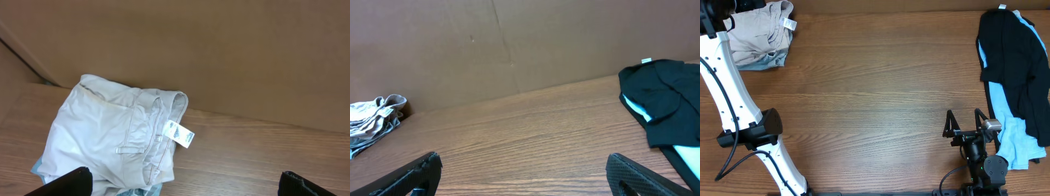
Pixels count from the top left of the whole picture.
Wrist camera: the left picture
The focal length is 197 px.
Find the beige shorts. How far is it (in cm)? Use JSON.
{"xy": [107, 141], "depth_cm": 39.7}
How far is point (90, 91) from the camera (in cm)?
43.5
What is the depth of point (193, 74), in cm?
40.4
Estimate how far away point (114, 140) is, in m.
0.404
